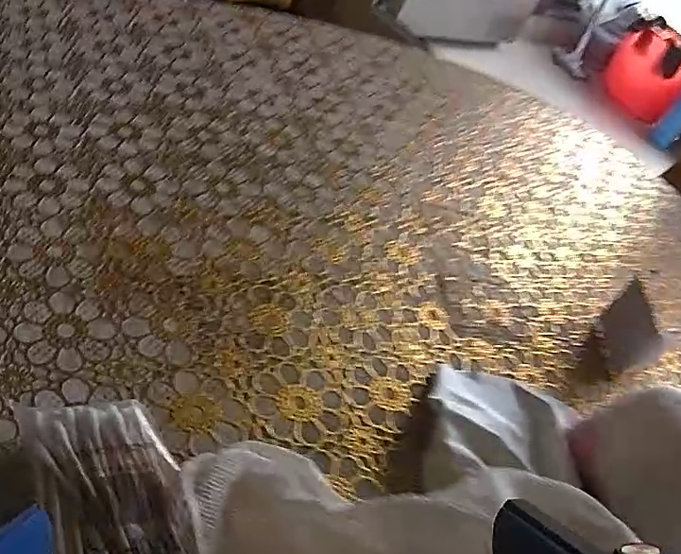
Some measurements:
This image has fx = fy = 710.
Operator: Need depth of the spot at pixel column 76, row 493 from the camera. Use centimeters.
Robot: 21.5cm
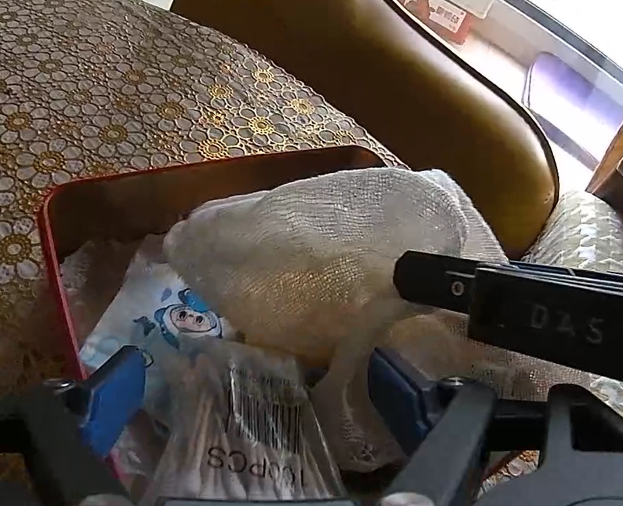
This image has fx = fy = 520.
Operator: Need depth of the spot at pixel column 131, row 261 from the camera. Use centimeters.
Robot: 22.3cm
